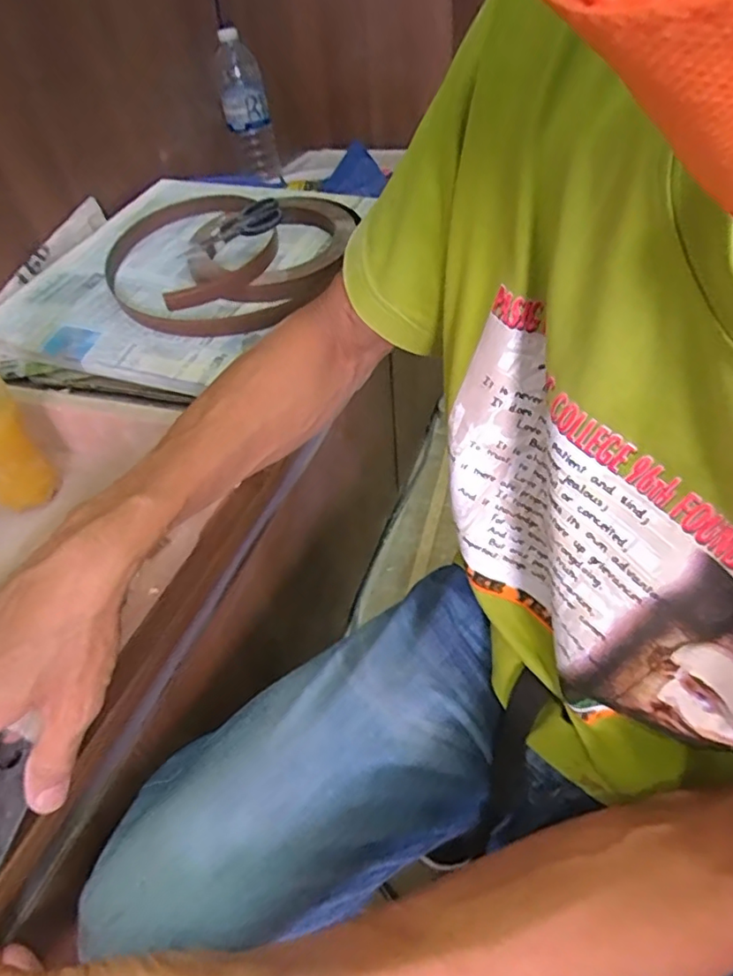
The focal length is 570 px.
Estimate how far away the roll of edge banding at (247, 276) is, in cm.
67.2
